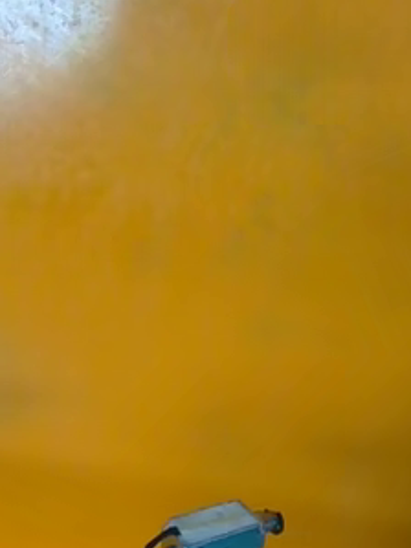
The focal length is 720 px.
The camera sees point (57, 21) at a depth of 20.6 cm.
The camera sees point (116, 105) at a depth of 21.1 cm.
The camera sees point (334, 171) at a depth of 21.6 cm.
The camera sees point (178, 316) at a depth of 22.7 cm.
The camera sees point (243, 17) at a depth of 20.5 cm.
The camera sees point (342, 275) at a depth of 22.3 cm.
